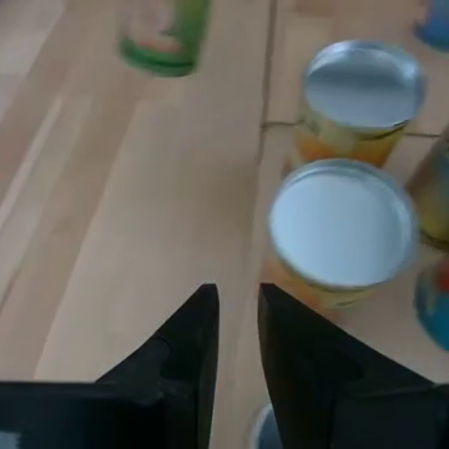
- measured fingertip distance to the white-topped can at pixel (342, 222) (centimetres): 10
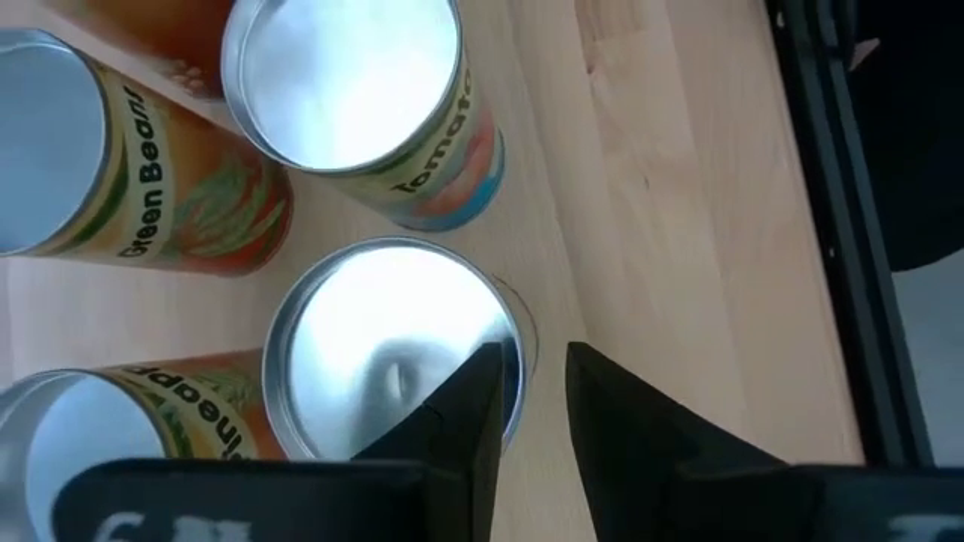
- measured fingertip distance to the silvery lid at pixel (339, 66) (centimetres): 9
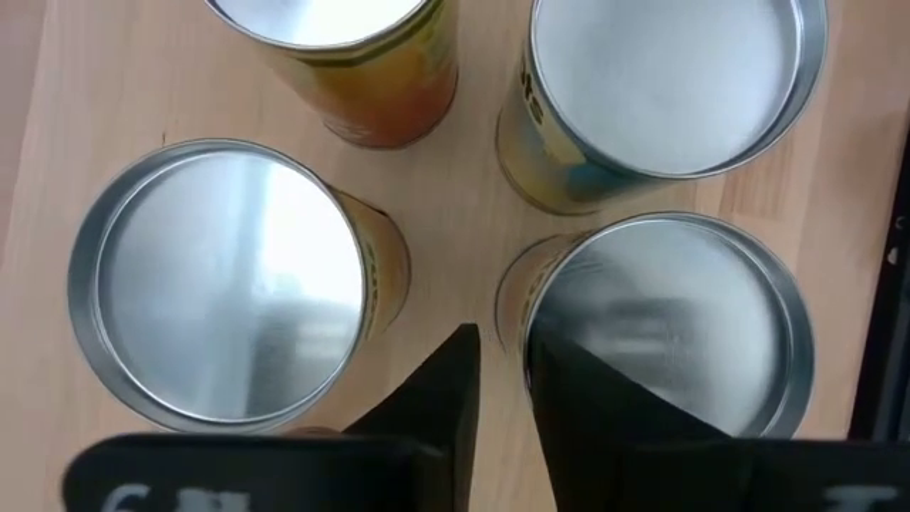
- measured fingertip distance to the can at pixel (242, 268) (centimetres): 6
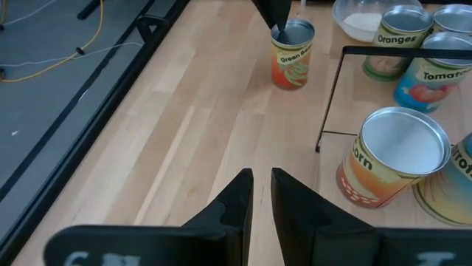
- measured fingertip distance to the can at pixel (400, 151) (centimetres): 15
